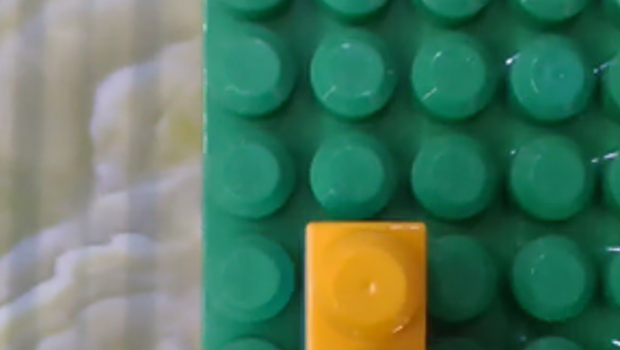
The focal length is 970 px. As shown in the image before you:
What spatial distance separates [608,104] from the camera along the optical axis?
0.24 metres

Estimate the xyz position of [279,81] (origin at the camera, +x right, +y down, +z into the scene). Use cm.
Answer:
(-0.7, -2.2, 23.6)

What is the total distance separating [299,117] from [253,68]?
17mm

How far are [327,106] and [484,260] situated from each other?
5.3cm

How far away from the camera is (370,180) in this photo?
0.23 metres

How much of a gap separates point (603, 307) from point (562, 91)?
5.5cm

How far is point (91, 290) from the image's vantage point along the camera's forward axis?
35.1 cm

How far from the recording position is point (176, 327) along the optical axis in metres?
0.35

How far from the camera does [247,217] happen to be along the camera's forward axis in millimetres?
235

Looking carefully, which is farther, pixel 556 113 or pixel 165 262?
pixel 165 262

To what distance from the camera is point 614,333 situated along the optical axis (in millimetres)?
238

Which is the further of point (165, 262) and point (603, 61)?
point (165, 262)

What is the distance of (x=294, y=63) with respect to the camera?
24.1 cm

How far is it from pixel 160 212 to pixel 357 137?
13.6 cm

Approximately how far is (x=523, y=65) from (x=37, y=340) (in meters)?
0.20

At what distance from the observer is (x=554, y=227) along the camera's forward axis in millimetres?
241

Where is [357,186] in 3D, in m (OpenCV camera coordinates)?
(0.011, 0.003, 0.233)

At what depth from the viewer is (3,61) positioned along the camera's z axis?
35.6 cm

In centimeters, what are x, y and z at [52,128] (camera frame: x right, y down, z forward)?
(-9.0, -1.6, 35.5)

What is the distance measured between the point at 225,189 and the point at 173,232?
125mm
